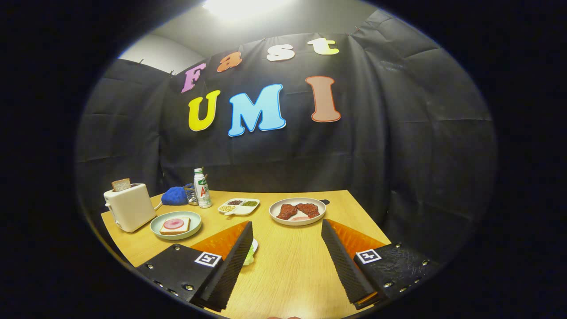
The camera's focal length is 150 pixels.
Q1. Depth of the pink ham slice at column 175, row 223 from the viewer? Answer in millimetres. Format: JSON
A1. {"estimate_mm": 323}

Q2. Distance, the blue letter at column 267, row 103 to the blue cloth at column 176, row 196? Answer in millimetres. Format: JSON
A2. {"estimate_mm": 725}

